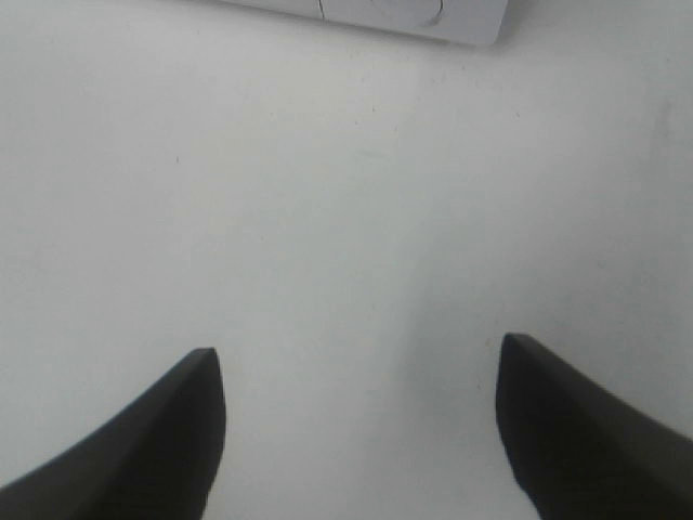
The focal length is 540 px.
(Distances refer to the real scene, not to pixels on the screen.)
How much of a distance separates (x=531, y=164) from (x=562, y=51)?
0.07 meters

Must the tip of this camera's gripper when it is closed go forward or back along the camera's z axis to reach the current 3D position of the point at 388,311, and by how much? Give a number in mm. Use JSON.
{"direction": "forward", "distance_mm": 160}

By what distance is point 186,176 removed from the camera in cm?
30.6

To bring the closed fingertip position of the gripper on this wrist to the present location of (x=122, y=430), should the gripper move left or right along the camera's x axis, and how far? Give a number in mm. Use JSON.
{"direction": "left", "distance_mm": 33}

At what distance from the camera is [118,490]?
0.233 feet

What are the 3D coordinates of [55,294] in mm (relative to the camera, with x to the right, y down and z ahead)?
(-161, 30, 302)

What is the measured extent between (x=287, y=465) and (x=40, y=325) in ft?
0.51

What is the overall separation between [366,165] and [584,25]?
0.14 metres

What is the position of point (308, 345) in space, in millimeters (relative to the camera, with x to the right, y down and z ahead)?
(-20, 55, 281)

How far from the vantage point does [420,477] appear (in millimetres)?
264

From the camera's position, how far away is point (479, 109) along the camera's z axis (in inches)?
11.81

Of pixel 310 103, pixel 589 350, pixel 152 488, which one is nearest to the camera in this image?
pixel 152 488

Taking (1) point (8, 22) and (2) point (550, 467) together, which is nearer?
(2) point (550, 467)

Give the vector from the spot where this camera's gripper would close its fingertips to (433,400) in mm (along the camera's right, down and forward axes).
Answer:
(43, 48, 150)

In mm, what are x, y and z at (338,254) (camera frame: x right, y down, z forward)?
(-5, 7, 289)

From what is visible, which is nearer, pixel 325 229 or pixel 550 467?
pixel 550 467

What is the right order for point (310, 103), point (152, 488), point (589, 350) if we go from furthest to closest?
1. point (310, 103)
2. point (589, 350)
3. point (152, 488)

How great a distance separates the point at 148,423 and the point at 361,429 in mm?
202

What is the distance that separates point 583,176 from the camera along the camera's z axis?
0.29m

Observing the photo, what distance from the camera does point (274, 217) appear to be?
297 mm

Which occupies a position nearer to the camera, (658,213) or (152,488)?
(152,488)

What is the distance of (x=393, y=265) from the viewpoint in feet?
0.94

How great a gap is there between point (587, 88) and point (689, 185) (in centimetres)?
7.3

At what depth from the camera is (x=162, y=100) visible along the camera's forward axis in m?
0.32

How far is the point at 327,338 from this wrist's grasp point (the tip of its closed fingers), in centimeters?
16.2

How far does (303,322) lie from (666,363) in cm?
17.9

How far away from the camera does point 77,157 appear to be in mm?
318
